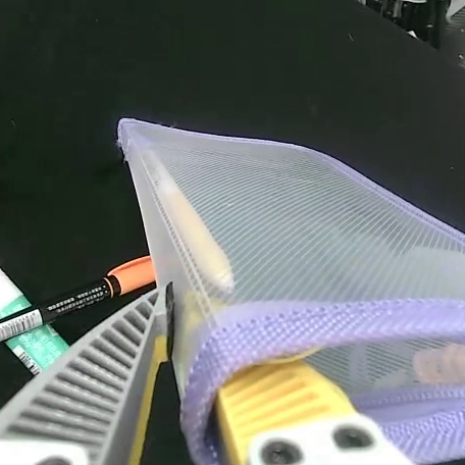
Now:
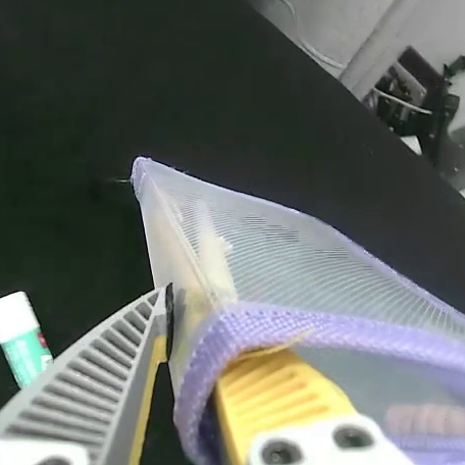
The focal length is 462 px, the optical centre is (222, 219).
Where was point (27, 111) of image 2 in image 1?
out of view
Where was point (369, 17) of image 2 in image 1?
out of view
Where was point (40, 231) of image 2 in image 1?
[1, 194]
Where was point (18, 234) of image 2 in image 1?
out of view
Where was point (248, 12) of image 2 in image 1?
out of view
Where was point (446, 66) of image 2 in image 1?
out of view
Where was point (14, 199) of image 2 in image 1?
out of view
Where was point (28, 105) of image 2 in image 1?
out of view
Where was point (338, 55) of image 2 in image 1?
out of view
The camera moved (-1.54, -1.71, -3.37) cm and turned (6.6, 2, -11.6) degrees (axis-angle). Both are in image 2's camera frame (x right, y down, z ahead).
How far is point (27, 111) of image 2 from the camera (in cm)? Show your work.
In image 1: out of view, so can't triangulate
Estimated depth ~ 30.3 cm
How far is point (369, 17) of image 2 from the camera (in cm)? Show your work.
In image 1: out of view, so can't triangulate
Estimated depth ~ 61.2 cm
